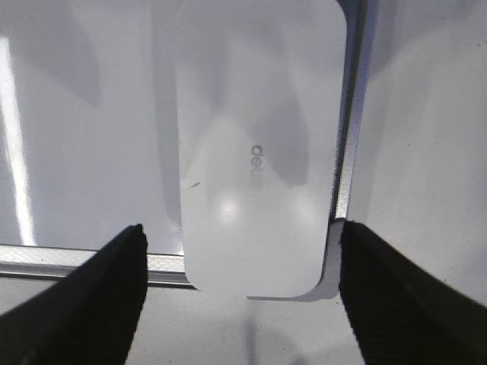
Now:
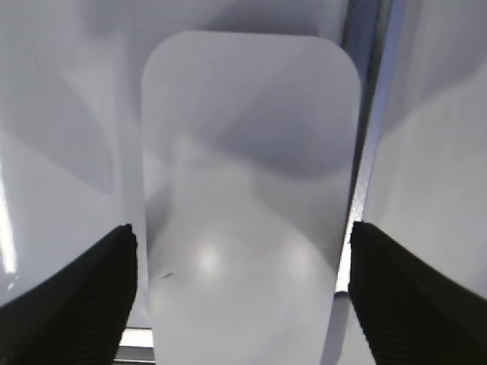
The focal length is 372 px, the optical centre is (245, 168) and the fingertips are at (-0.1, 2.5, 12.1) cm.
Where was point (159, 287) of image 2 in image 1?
[188, 195]
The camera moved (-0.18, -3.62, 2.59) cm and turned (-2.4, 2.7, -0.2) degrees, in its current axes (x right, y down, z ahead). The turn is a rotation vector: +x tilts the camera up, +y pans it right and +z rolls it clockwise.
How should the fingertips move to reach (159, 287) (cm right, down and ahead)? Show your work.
Match in image 1: (188, 195)
Lens distortion: small
Corrected for the turn = (188, 195) rotated by (2.4, -2.7, 0.2) degrees = (170, 179)
Parallax in y = 179 - 287 = -108 px
Pixels from centre = 179 - 168 = 11 px
Depth = (focal length * move down - pixels from centre * move ahead) / parallax = (372 * (-3.62) - 11 * 2.59) / (-108) = (-1346.64 - 28.49) / (-108) = -1375.13 / (-108) = 12.7 cm
Right of the camera = (x - centre x) * depth / focal length = (159 - 245) * 12.7 / 372 = -2.9 cm
Down from the camera = (y - centre y) * depth / focal length = (287 - 168) * 12.7 / 372 = 4.1 cm
From the fingertips = (right, down, depth) - fingertips = (-2.9, 4.1, 12.7) - (-0.1, 2.5, 12.1) = (-2.8, 1.6, 0.6) cm
Between the fingers? maybe
